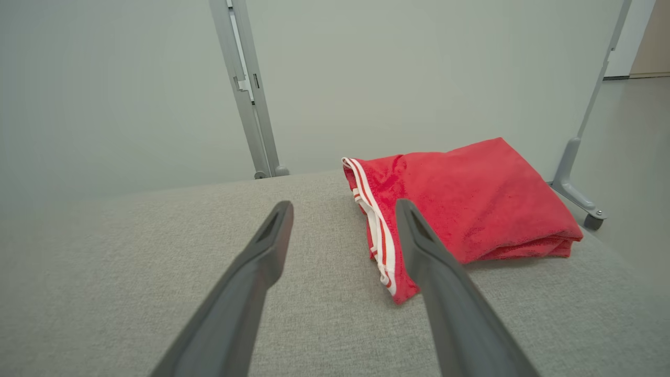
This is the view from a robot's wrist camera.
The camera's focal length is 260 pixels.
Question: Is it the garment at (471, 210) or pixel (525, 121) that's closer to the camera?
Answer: garment at (471, 210)

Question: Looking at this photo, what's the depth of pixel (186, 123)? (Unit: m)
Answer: 0.692

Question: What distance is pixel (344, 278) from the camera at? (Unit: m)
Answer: 0.241

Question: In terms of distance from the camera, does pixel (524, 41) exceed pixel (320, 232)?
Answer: Yes.

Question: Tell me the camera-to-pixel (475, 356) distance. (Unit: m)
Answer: 0.055

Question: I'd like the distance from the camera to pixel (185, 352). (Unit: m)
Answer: 0.054

